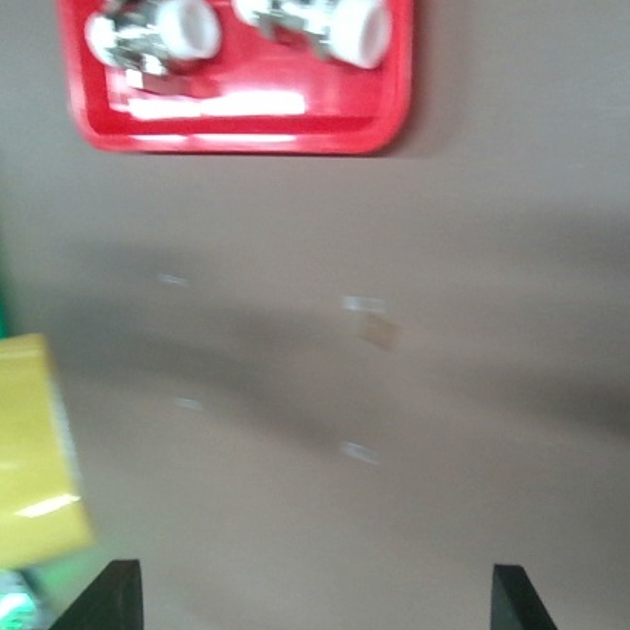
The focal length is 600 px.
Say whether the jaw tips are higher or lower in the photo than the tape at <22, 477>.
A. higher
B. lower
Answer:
B. lower
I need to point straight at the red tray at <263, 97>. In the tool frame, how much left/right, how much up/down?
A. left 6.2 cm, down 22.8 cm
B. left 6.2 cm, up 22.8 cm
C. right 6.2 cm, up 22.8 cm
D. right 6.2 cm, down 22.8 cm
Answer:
B. left 6.2 cm, up 22.8 cm
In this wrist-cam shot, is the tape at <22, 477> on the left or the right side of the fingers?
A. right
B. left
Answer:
B. left
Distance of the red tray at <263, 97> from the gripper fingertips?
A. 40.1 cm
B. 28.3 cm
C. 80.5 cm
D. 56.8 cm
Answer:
A. 40.1 cm
